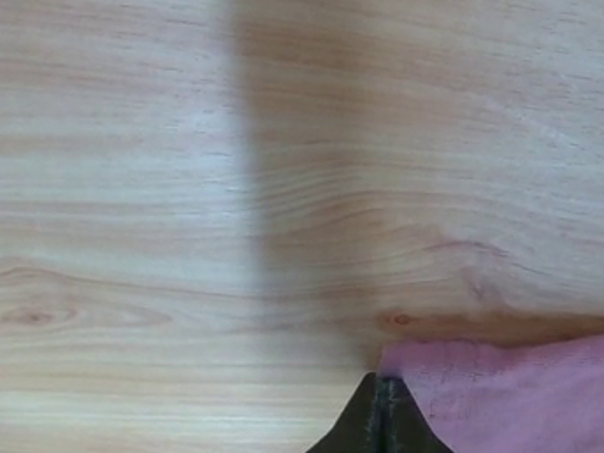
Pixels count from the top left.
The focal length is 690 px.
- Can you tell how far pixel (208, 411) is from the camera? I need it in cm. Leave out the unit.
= 16.0
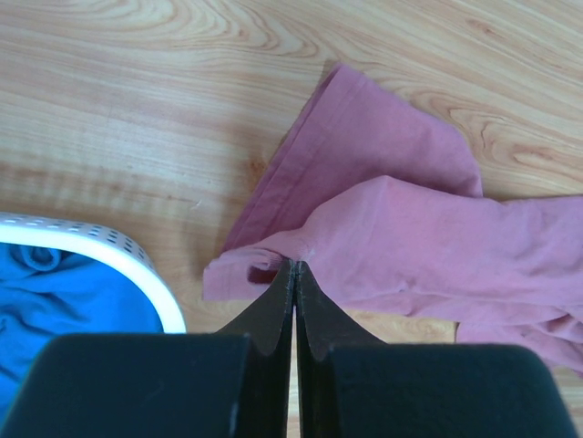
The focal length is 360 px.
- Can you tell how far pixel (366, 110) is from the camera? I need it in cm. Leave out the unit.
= 27.8
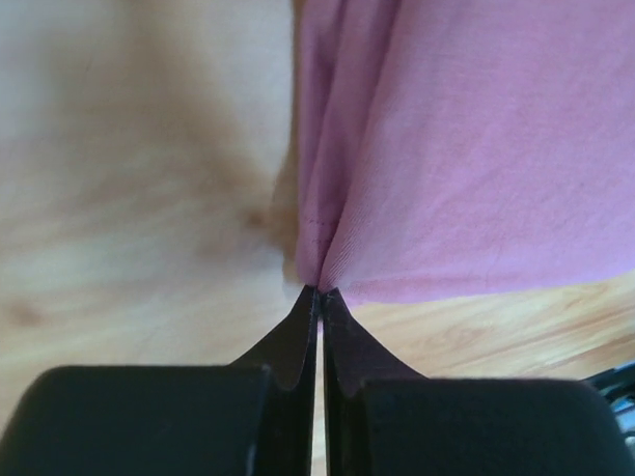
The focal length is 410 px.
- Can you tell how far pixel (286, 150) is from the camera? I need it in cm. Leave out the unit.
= 12.3
